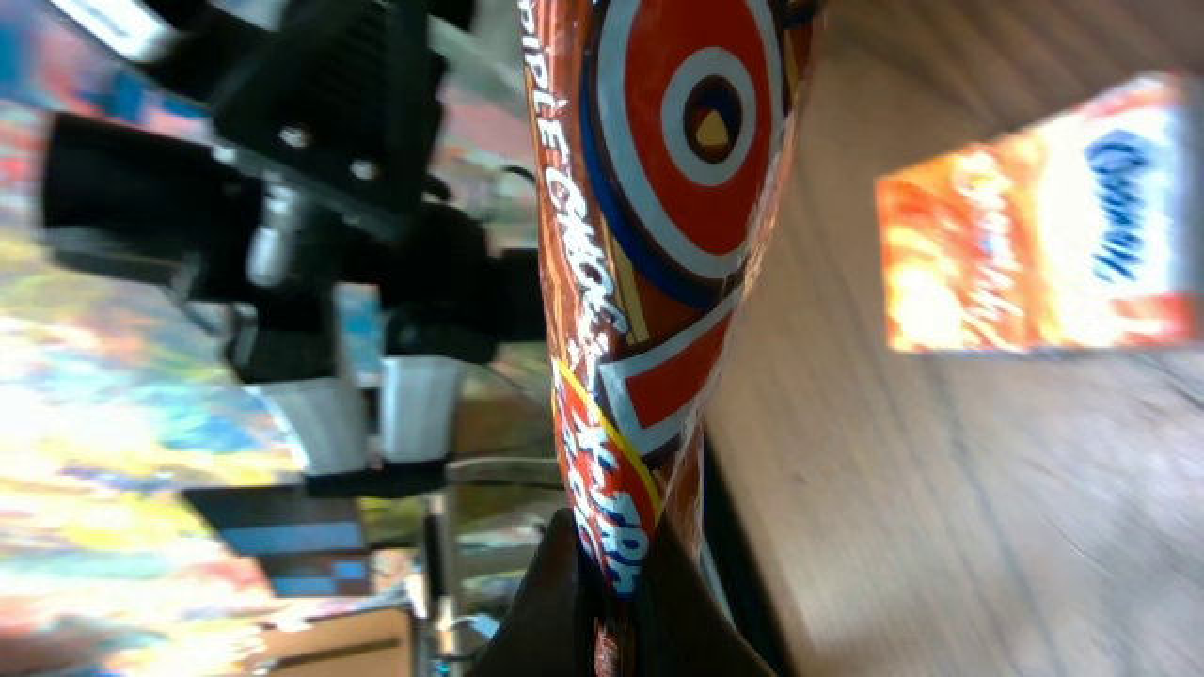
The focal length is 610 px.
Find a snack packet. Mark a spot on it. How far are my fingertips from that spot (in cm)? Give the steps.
Where the fingertips would meet: at (594, 559), depth ≈ 9.5 cm
Snack packet: at (1043, 224), depth ≈ 13.4 cm
Forward = object depth − fingertip depth = 13.4 − 9.5 = 3.9 cm
Right of the fingertips ≈ 9.9 cm
Down from the fingertips ≈ -5.9 cm
Distance = √(forward² + right² + down²) = √(3.9² + 9.9² + (-5.9)²) = 12.2 cm
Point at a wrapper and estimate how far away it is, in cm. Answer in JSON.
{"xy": [666, 78], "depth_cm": 5.4}
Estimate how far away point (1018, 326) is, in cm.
13.9
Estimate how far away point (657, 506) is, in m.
0.065
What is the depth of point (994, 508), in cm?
17.5
